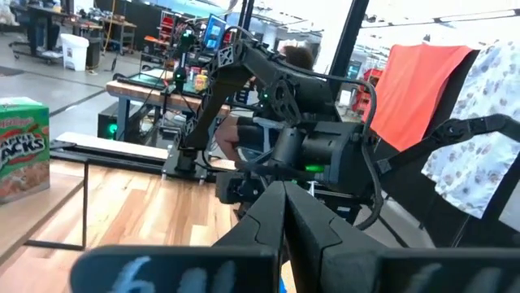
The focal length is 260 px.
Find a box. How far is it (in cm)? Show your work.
Pixel: (24, 113)
Opposite edges: (24, 98), (24, 195)
Span in the image = 195 - 98 = 97 px
True span: about 12.8 cm
Depth = focal length * true span / span in the image = 260 * 12.8 / 97 = 34.3 cm
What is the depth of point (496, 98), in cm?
212.2
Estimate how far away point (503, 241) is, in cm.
176.3
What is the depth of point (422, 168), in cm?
277.4
